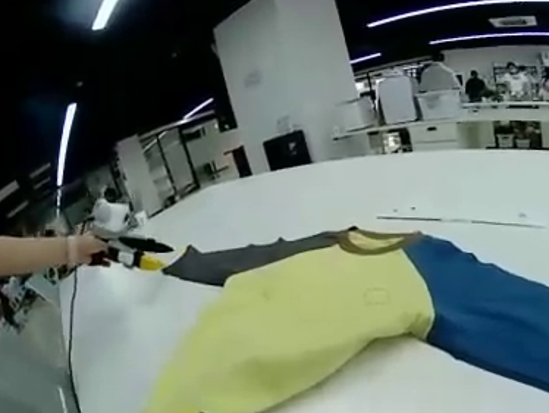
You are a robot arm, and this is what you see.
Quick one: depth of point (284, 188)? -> 108.1 cm.
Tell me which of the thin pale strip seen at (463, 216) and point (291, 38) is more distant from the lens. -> Point (291, 38).
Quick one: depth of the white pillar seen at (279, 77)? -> 287.6 cm.
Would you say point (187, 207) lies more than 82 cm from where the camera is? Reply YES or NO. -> YES.
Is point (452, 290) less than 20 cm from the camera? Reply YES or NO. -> NO.
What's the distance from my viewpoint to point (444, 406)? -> 15.9 cm.
